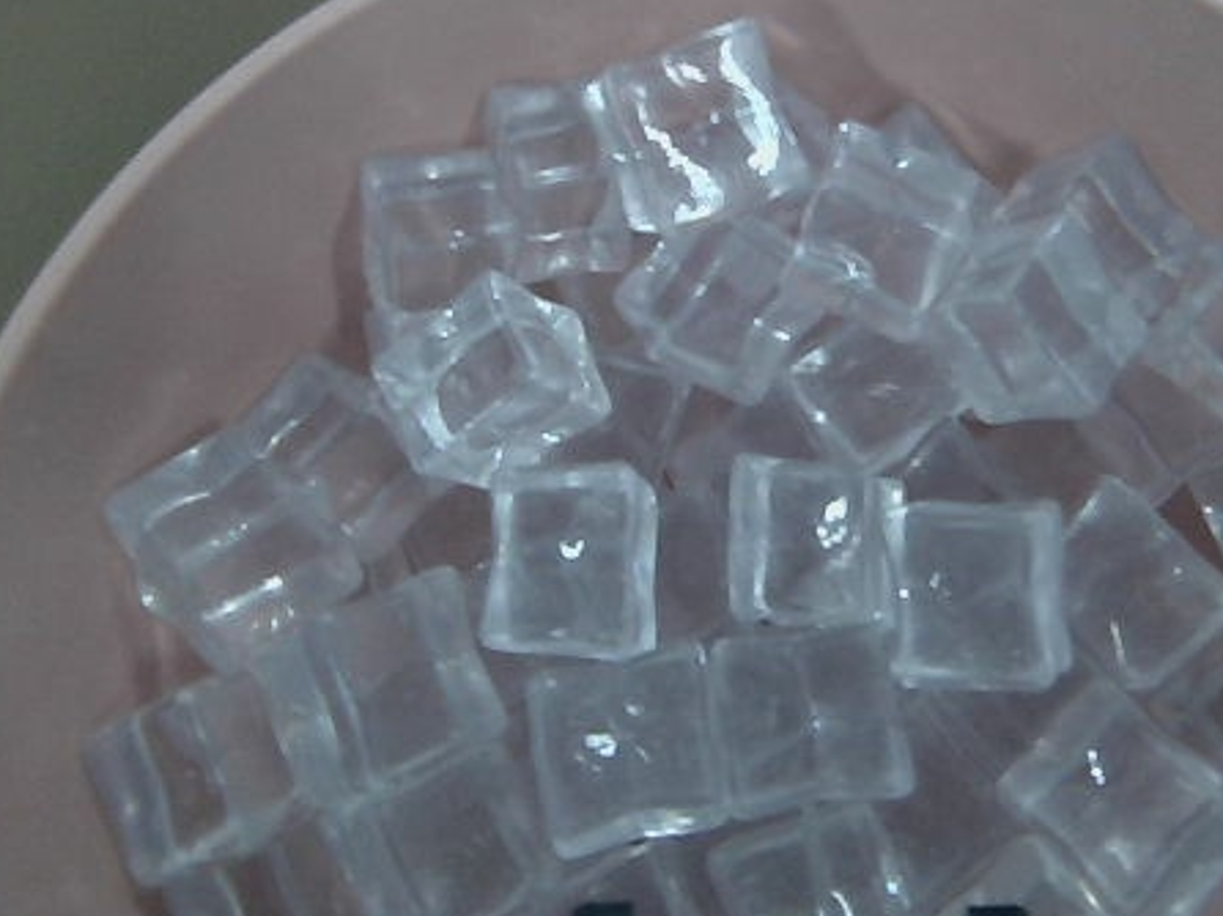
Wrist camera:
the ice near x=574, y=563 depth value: 174 mm
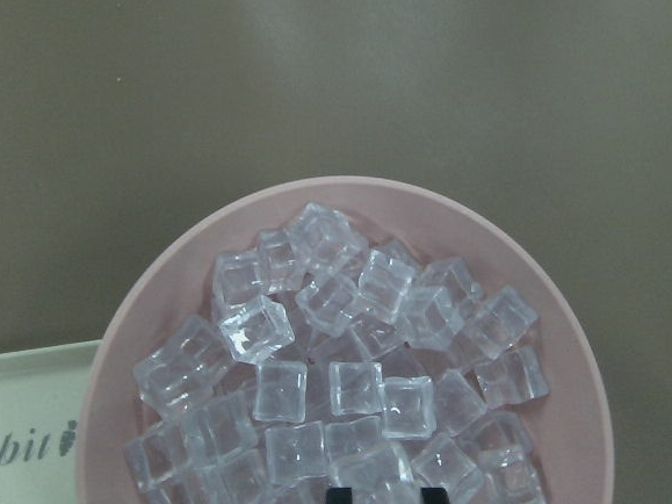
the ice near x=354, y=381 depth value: 239 mm
